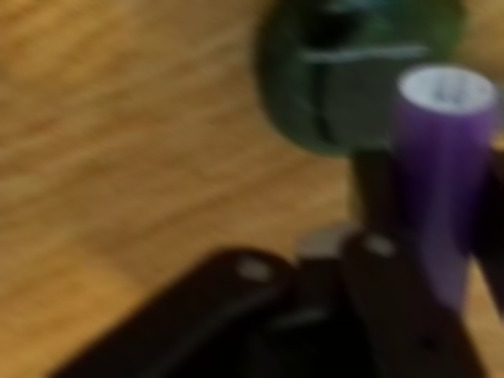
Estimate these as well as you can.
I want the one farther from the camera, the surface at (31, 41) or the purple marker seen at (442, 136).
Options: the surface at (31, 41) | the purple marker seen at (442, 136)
the surface at (31, 41)

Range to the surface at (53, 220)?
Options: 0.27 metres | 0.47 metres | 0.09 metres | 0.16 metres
0.27 metres

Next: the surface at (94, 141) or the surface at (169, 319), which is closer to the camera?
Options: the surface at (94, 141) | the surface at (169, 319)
the surface at (169, 319)

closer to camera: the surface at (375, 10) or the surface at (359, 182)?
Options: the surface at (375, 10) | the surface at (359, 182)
the surface at (359, 182)

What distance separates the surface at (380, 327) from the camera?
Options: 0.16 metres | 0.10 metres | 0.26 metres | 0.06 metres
0.10 metres

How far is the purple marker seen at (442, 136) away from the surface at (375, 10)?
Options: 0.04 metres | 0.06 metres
0.06 metres

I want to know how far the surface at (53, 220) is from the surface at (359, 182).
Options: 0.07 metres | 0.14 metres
0.14 metres

